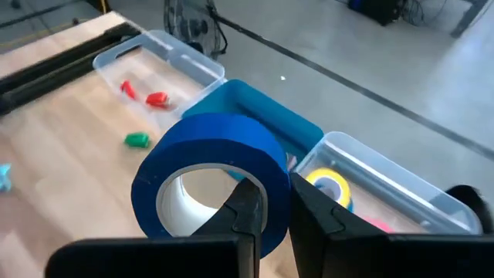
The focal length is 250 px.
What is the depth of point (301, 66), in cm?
193.8
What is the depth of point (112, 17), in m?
0.638
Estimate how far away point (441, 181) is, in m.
1.376
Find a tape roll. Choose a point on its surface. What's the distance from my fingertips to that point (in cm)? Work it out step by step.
Where the fingertips would meet: pixel (277, 182), depth ≈ 10.9 cm
Tape roll: pixel (326, 180), depth ≈ 33.4 cm
Forward = object depth - fingertip depth = 33.4 - 10.9 = 22.5 cm
Right of the fingertips ≈ 8.8 cm
Down from the fingertips ≈ 3.5 cm
Total distance = √(forward² + right² + down²) = √(22.5² + 8.8² + 3.5²) = 24.4 cm
